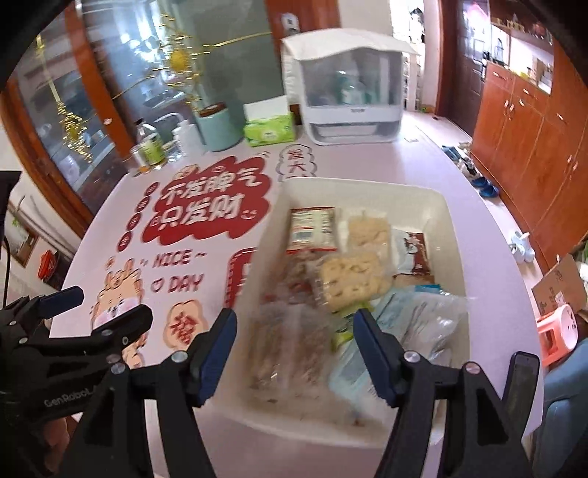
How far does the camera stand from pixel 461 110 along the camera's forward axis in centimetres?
178.5

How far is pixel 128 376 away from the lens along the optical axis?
0.058 meters

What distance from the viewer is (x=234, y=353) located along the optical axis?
211 millimetres

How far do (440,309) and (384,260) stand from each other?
0.466ft

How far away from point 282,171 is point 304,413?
45.8 centimetres

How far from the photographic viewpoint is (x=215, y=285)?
33.7 centimetres

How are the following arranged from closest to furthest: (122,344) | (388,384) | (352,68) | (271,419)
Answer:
1. (388,384)
2. (122,344)
3. (271,419)
4. (352,68)

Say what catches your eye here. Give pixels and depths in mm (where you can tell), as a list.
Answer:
- white bin (442,239): 259 mm
- light blue pack (415,327): 171 mm
- pink printed table (423,162): 445 mm
- cardboard box (562,283)
- red-labelled packet (312,228): 328 mm
- pink stool (559,331)

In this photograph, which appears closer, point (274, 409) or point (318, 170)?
point (274, 409)

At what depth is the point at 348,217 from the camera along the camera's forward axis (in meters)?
0.351

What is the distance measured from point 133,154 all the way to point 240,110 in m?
0.406

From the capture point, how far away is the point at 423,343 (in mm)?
158

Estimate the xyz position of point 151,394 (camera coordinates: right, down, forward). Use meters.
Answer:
(-0.056, 0.055, 0.061)

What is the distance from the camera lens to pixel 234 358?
21.0 centimetres

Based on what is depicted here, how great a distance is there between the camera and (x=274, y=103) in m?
0.521

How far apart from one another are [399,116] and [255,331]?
21.57 inches

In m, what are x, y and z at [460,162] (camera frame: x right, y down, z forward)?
(1.455, -0.795, 1.455)

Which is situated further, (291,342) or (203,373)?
(291,342)
